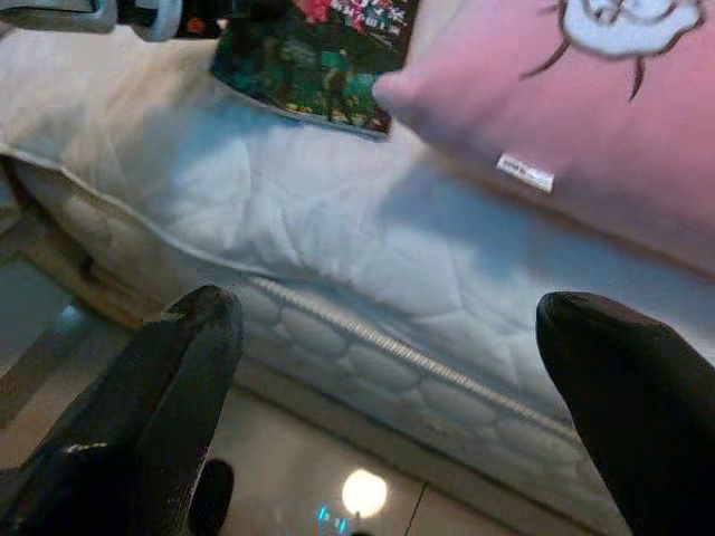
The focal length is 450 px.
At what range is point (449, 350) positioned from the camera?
0.344 meters

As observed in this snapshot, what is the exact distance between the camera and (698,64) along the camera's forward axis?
20.8 cm

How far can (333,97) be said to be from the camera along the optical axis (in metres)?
0.361

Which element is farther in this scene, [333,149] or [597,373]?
[333,149]

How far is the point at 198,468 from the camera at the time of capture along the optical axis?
79 millimetres

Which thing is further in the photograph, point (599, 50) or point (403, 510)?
point (403, 510)

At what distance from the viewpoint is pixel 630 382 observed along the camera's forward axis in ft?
0.232

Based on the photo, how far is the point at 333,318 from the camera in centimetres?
38.1

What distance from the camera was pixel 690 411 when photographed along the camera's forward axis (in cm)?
6.0

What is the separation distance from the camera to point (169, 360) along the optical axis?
67 millimetres

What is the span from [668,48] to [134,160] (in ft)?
1.212

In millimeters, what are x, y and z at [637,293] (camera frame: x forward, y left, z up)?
(291, -182, -18)

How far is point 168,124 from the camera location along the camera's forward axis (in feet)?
1.233

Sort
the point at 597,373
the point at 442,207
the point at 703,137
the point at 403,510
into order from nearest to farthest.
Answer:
the point at 597,373 → the point at 703,137 → the point at 442,207 → the point at 403,510

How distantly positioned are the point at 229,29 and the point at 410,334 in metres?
0.295

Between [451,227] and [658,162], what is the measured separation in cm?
13.7

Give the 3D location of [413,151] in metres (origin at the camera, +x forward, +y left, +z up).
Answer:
(0.346, -0.044, 0.087)

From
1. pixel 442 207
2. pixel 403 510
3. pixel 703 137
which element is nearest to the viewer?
pixel 703 137

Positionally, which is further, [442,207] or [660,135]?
[442,207]

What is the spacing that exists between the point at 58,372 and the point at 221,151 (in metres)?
0.739

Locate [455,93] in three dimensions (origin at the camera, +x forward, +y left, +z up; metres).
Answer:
(0.230, -0.051, 0.088)

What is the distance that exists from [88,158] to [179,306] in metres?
0.367

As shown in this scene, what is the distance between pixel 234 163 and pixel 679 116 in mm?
290
